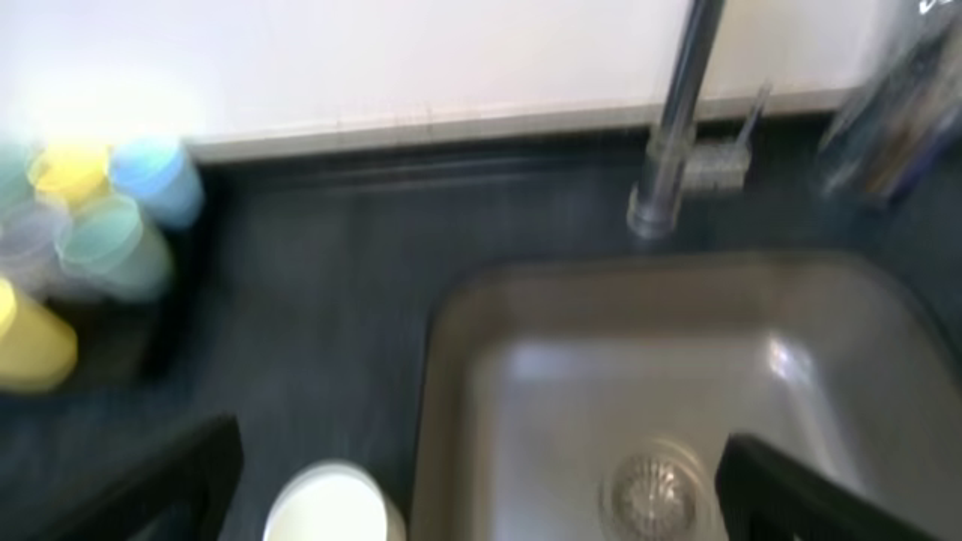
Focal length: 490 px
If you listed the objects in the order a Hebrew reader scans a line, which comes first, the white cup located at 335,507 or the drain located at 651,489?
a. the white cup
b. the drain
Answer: b
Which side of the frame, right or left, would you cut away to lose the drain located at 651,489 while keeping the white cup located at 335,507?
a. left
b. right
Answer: b
